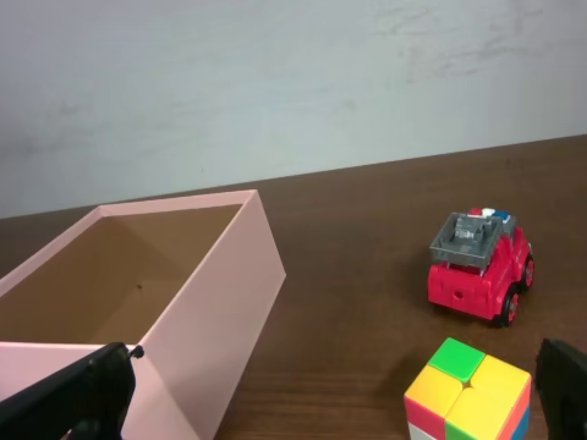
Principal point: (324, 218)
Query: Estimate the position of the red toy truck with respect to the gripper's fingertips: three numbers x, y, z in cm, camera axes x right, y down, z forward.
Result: (11.2, 0.5, 18.8)
